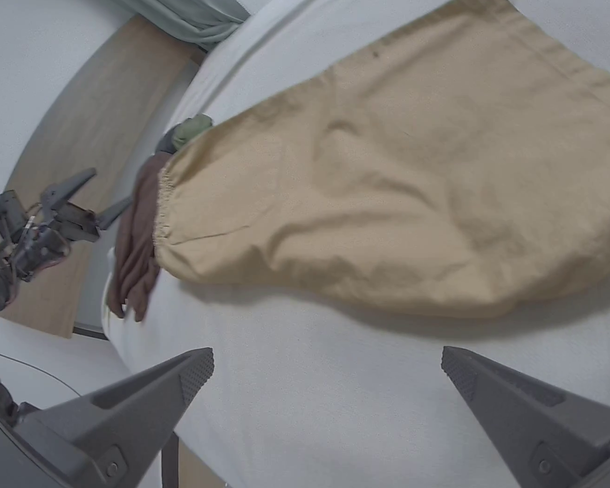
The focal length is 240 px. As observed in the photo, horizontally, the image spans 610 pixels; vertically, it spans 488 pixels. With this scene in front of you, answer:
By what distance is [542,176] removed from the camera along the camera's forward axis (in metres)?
0.091

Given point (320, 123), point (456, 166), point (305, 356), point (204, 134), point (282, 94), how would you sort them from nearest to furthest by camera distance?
point (456, 166)
point (305, 356)
point (320, 123)
point (282, 94)
point (204, 134)

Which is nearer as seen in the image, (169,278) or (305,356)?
(305,356)

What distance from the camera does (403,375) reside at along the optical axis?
0.116m

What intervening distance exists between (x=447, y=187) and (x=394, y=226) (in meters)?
0.041

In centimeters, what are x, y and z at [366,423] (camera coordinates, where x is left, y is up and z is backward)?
(-3.3, -10.5, -11.9)

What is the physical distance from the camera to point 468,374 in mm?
68

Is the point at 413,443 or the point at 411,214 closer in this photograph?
the point at 413,443

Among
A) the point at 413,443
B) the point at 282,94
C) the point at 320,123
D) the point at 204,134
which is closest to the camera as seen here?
the point at 413,443

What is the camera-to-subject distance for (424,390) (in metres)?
0.106

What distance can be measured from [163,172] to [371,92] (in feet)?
1.012

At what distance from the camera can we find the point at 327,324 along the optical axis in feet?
0.516

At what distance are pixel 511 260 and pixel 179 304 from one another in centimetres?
35.8

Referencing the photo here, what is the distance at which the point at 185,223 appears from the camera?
0.254m

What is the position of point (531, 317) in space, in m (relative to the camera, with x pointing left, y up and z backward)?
(-0.105, -0.036, -0.083)

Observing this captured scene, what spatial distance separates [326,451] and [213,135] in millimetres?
355

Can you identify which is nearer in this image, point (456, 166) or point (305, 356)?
point (456, 166)

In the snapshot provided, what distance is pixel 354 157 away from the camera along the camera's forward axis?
0.604ft

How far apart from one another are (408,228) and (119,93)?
1245mm

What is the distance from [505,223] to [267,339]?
0.596ft

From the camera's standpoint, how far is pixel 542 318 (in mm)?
79

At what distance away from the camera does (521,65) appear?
104 mm

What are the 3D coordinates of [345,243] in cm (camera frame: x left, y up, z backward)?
(-2.6, 0.0, -15.4)
